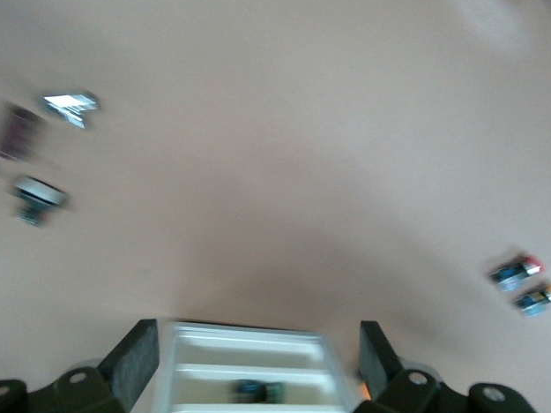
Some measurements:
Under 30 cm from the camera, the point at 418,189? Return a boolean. false
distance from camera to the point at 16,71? 40.4 cm
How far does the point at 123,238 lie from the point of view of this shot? 51.2 cm
